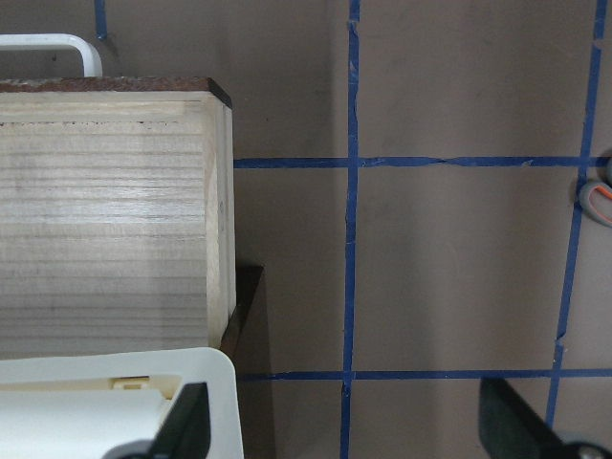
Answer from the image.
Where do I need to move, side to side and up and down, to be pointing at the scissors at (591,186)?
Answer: right by 10.9 inches / up by 2.7 inches
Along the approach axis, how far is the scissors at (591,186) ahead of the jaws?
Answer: 11.9 inches
